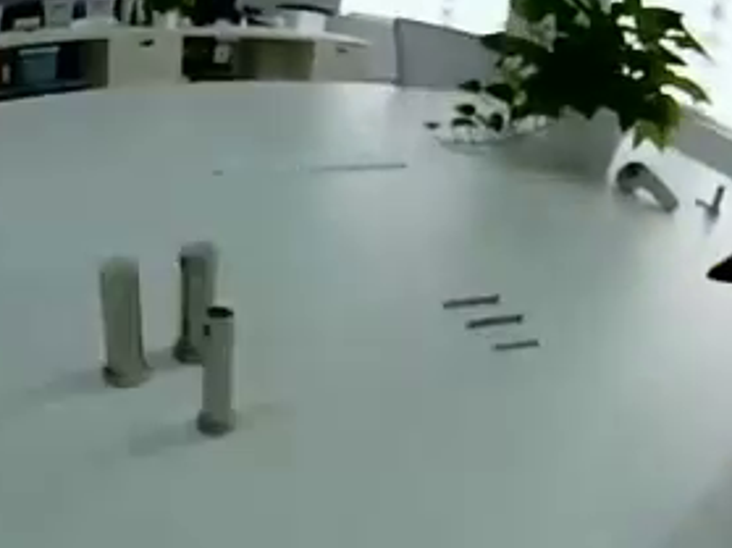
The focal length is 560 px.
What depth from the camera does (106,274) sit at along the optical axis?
0.767 feet

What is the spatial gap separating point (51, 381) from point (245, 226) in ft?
0.760

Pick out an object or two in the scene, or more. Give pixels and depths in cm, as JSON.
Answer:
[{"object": "metal pins", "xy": [187, 347], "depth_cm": 28.4}]

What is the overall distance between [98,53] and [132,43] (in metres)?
0.435

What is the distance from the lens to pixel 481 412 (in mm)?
294

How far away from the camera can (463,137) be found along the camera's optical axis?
94.1 cm

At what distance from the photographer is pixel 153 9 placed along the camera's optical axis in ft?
9.290

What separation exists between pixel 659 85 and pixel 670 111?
0.294 ft

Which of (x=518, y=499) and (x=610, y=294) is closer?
(x=518, y=499)

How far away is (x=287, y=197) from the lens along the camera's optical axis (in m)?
0.527

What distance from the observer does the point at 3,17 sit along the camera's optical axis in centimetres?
363.1

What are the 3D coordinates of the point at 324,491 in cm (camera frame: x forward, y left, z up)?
(22.6, 1.7, -9.4)

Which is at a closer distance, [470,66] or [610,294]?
[610,294]

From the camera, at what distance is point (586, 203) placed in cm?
74.8

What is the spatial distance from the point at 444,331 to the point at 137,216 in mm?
269

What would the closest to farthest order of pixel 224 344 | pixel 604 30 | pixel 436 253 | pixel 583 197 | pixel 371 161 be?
pixel 224 344, pixel 436 253, pixel 371 161, pixel 583 197, pixel 604 30

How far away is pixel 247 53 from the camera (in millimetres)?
3595

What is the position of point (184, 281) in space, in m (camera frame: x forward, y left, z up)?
(0.267, 0.090, -0.003)
